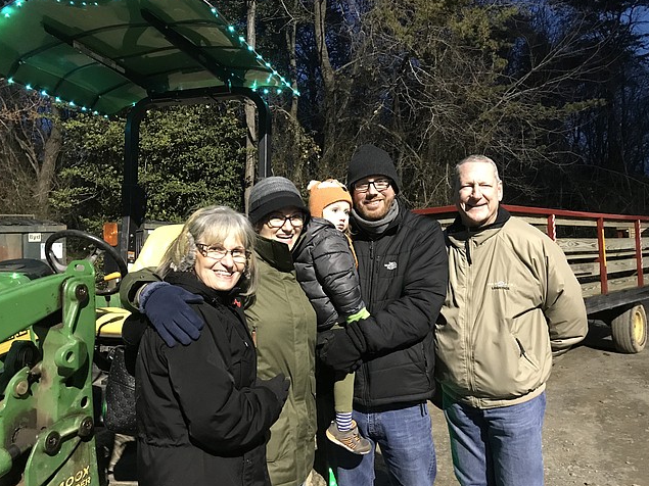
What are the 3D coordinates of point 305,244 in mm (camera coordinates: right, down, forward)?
(-77, 6, 2231)

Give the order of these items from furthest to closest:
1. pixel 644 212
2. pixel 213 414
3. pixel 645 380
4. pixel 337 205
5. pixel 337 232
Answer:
pixel 644 212 → pixel 645 380 → pixel 337 205 → pixel 337 232 → pixel 213 414

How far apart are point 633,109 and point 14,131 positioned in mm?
22967

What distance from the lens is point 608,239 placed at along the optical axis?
6.24 meters

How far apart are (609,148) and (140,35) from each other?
23.0 m

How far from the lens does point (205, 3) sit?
8.36 feet

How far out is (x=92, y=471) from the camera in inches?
74.5

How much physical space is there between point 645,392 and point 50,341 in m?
5.91

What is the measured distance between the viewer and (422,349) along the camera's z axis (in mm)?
2290

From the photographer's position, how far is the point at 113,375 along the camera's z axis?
90.6 inches

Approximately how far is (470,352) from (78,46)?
2.63 meters

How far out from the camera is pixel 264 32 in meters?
14.8

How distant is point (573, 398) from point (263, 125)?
4390mm

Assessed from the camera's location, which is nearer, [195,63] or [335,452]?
[335,452]

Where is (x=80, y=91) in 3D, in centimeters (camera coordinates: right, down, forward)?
(-157, -98, 361)

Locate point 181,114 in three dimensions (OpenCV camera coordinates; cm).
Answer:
(-307, -275, 1202)

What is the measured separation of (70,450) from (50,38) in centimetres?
224

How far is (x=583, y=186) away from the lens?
19.0 metres

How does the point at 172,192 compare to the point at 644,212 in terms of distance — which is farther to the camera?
the point at 644,212

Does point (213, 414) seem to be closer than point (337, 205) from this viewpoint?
Yes

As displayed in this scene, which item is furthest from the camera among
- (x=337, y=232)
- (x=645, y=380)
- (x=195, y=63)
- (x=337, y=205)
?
(x=645, y=380)

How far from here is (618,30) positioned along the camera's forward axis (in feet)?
64.8

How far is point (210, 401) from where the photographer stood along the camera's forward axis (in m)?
1.53
